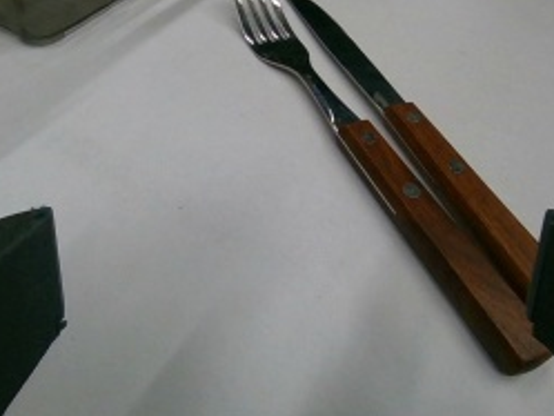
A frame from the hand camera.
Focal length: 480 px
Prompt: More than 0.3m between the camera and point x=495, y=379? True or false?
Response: False.

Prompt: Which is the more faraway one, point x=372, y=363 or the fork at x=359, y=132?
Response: fork at x=359, y=132

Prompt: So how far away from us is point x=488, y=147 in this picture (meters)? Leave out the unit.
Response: 0.196

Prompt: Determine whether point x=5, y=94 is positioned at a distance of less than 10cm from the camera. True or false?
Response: False.

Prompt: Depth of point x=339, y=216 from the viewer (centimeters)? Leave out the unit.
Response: 16.4

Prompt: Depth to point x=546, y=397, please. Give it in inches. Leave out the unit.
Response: 5.3

